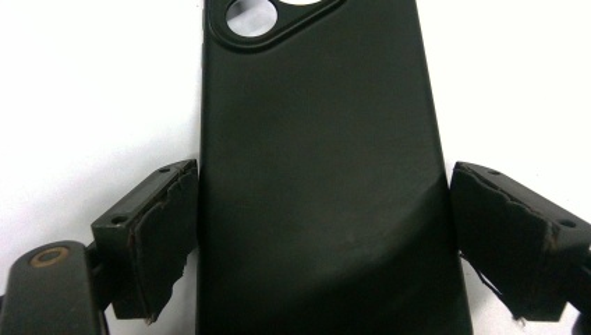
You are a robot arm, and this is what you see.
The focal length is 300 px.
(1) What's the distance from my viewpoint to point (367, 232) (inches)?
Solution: 3.5 in
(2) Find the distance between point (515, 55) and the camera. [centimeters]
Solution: 11.3 cm
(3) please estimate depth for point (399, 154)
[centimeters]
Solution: 9.2 cm
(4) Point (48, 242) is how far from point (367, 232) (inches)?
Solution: 4.0 in
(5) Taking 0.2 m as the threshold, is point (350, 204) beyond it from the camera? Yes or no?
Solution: no
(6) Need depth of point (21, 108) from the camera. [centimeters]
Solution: 10.7 cm
